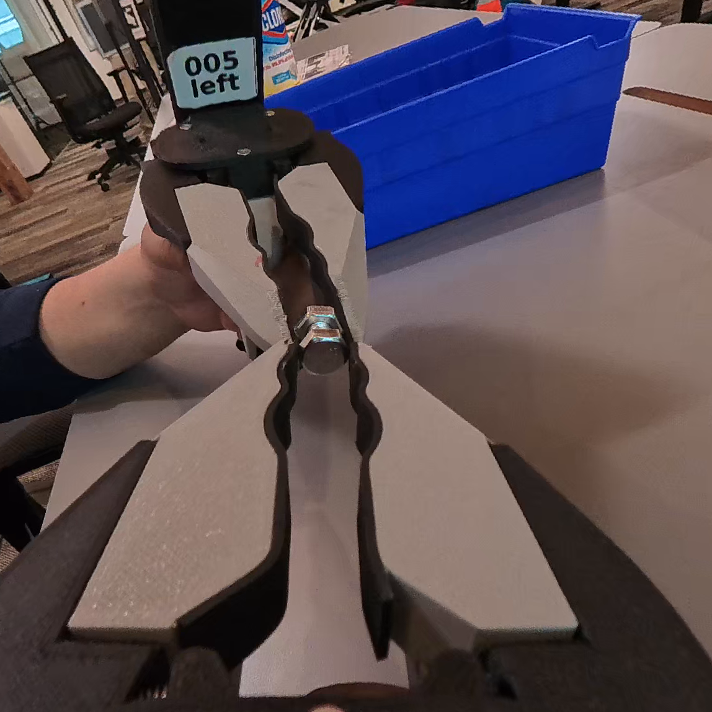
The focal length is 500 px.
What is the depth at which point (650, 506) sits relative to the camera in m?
0.208

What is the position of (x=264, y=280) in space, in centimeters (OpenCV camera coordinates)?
(-3.2, -2.4, 16.8)

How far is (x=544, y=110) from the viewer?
39.9 centimetres

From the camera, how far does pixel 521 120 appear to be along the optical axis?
40.0cm

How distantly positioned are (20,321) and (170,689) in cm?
37.3

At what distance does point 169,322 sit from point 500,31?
1.507 ft

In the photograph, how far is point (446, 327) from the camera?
0.334 m

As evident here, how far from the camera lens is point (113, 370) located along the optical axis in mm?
372

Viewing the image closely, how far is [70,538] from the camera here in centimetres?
7.0

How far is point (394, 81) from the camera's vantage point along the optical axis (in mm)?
550

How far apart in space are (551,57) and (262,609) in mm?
414

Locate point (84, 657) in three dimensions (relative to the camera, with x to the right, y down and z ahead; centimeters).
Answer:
(-3.3, 3.7, 5.6)

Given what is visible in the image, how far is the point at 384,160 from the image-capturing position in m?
0.393

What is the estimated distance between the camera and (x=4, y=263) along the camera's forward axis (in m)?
3.387

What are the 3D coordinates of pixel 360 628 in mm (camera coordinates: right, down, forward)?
(1, 111, 194)
